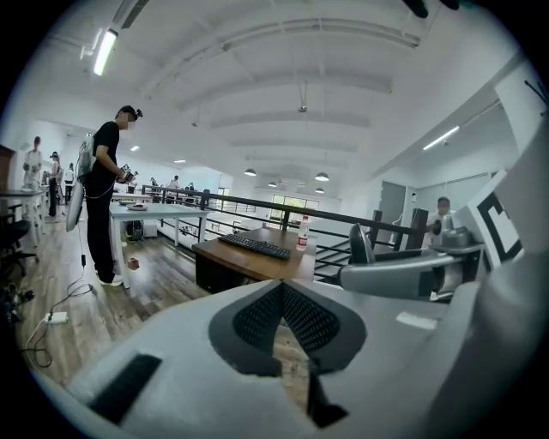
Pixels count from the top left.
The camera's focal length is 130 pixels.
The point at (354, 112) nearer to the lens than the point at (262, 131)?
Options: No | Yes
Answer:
Yes
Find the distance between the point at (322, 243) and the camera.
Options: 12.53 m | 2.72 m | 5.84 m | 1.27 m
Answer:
2.72 m
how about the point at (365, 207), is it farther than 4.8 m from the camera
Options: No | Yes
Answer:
No
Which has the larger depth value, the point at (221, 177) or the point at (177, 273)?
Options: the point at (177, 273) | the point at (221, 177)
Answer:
the point at (221, 177)
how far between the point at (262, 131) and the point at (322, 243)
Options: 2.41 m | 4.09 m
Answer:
4.09 m
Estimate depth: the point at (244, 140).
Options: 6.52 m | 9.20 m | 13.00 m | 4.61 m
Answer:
4.61 m
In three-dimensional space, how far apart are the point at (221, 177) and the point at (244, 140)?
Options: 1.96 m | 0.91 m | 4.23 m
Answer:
1.96 m
